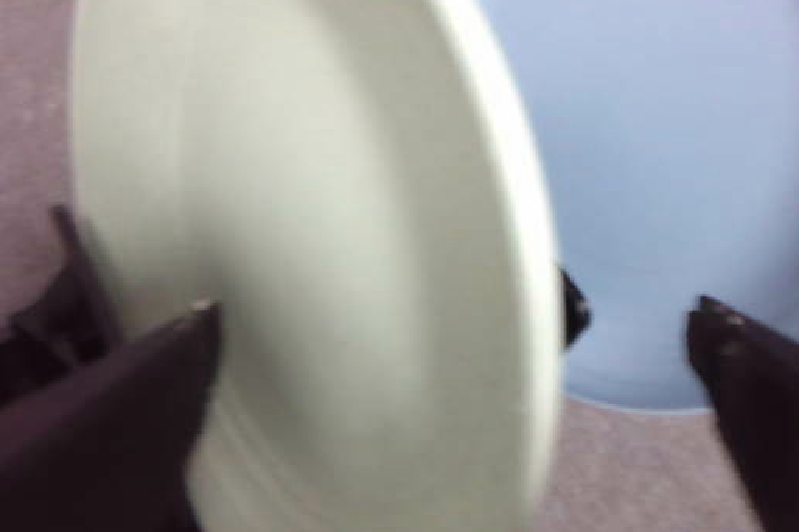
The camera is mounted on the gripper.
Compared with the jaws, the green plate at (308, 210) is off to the left.
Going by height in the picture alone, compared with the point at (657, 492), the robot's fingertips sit higher.
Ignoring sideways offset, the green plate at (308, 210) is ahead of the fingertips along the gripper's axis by 6.2 cm.
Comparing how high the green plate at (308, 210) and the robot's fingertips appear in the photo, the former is higher.
